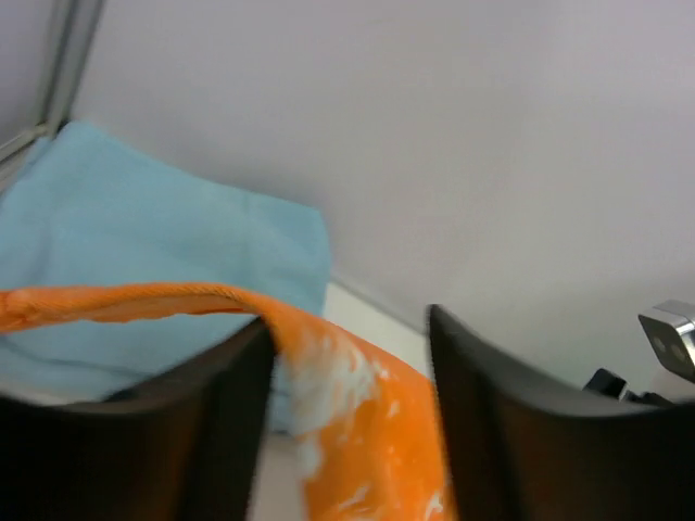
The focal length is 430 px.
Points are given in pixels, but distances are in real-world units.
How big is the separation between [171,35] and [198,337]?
0.315m

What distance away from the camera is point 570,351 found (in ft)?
2.372

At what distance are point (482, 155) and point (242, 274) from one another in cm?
30.9

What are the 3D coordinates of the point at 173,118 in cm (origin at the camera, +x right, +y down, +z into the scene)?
(-21.5, -17.1, 50.3)

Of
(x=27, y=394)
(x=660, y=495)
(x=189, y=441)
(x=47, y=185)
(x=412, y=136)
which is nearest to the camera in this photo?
(x=660, y=495)

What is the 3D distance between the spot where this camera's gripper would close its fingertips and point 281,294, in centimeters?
34.5

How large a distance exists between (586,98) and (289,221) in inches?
14.07

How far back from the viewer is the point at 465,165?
0.512 m

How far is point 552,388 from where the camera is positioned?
78 mm

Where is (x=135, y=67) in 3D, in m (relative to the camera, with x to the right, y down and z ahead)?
(-0.242, -0.216, 0.467)

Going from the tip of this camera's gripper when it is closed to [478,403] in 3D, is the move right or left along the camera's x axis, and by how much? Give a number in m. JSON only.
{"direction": "right", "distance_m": 0.027}

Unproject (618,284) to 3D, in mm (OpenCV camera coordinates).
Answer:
(387, 33, 616)

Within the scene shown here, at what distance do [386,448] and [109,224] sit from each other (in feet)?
1.198

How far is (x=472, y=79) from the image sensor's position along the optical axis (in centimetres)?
44.5

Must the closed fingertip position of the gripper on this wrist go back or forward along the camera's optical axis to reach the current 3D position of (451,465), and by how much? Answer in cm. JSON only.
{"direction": "back", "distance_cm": 3.7}

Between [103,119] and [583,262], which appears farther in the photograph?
[583,262]

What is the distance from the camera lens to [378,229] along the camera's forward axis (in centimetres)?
58.6

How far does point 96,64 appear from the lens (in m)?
0.469

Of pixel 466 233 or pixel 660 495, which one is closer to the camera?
pixel 660 495

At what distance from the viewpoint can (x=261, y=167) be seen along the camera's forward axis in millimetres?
537

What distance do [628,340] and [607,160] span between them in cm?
35.6

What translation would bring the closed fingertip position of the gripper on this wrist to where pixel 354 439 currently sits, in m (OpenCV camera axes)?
(0.002, 0.047, 0.008)

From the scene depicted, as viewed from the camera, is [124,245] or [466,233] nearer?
[124,245]

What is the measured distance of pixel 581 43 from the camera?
0.412 meters

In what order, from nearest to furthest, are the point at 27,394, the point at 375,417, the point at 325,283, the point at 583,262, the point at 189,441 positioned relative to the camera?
the point at 189,441 < the point at 375,417 < the point at 27,394 < the point at 325,283 < the point at 583,262

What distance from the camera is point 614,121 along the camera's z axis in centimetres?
46.0

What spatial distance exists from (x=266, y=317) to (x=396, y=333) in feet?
1.749
